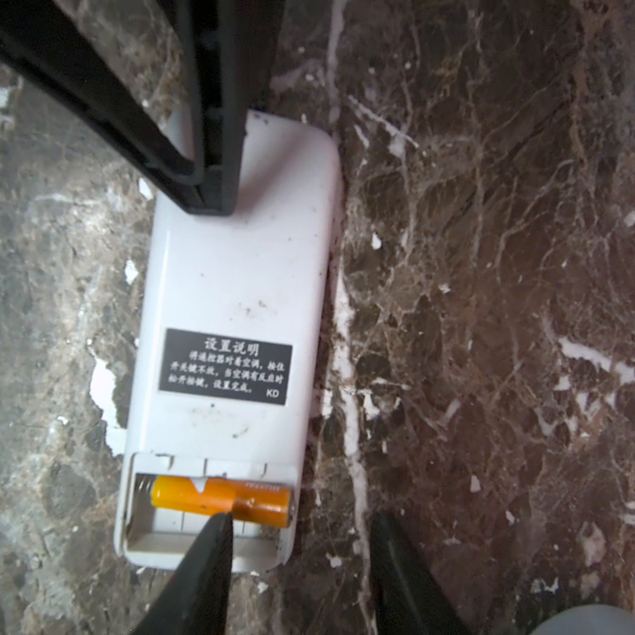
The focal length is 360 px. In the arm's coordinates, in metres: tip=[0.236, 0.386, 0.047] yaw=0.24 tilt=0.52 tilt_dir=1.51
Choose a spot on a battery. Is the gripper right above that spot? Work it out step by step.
Battery: pixel (258, 504)
Spot straight below the gripper: (289, 514)
Error right in the picture ≈ -0.009 m
Error up in the picture ≈ 0.003 m
Picture right, in the arm's axes = (cos(yaw), sin(yaw)) = (cos(0.24), sin(0.24)) = (0.971, 0.238)
Picture up, in the arm's axes = (-sin(yaw), cos(yaw)) = (-0.238, 0.971)
Move = error right · picture right + error up · picture up = -0.009 · (0.971, 0.238) + 0.003 · (-0.238, 0.971) = (-0.009, 0.001) m
Goal = tip + move = (0.236, 0.386) + (-0.009, 0.001) = (0.227, 0.387) m
Distance to move = √((-0.009)² + 0.001²) = 0.009 m
Lined up (within 0.02 m)? 0.009 < 0.02, so yes
